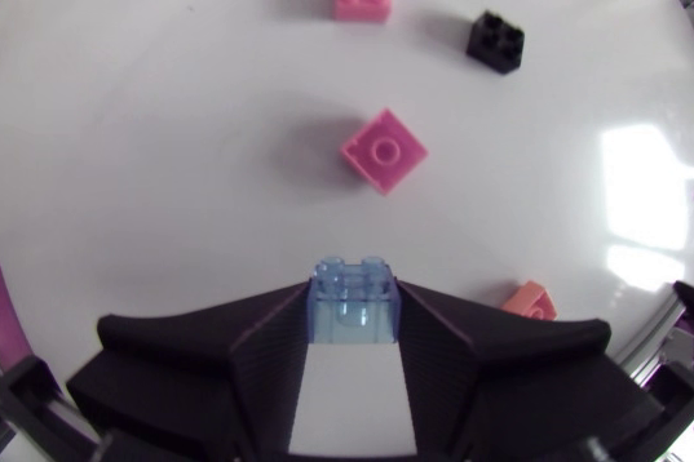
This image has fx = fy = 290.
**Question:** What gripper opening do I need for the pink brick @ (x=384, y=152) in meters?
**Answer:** Looks like 0.032 metres.

